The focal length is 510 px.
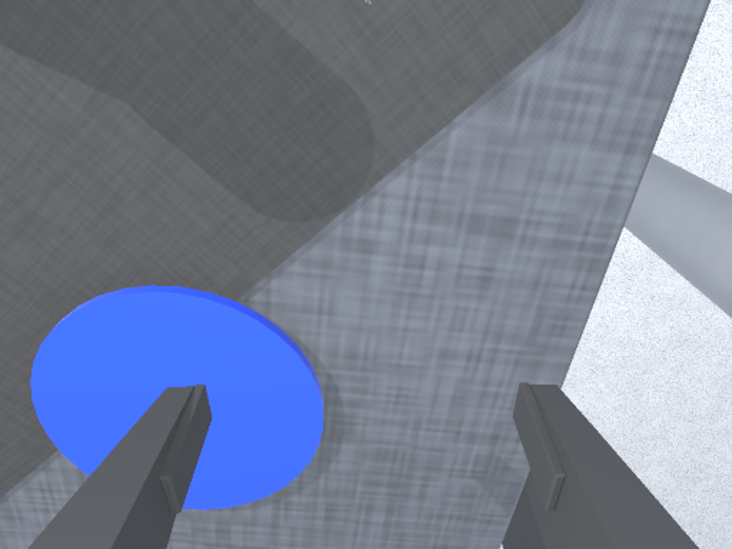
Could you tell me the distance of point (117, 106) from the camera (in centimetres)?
13.6

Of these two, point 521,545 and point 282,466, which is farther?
point 521,545

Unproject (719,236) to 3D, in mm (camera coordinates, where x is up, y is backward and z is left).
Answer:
(34, -452, -315)

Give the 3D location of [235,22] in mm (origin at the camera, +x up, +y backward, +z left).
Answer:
(63, -127, 33)

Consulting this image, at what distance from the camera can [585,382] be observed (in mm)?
1396

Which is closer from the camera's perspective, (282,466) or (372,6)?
(372,6)

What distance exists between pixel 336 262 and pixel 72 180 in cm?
8.0

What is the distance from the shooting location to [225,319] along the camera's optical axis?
0.16 metres

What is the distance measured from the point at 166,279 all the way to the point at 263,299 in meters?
0.03

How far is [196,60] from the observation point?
0.429ft

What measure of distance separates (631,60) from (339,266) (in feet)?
0.32

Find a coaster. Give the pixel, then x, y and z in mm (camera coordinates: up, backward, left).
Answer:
(182,346), at (-24, -168, 61)

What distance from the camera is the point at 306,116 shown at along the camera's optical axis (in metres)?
0.14

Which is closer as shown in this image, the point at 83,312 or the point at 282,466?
the point at 83,312

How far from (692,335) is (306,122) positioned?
148.4cm

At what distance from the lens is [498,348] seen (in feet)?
0.58

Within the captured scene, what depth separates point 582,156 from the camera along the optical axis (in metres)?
0.14

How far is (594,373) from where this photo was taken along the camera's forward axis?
4.535 ft
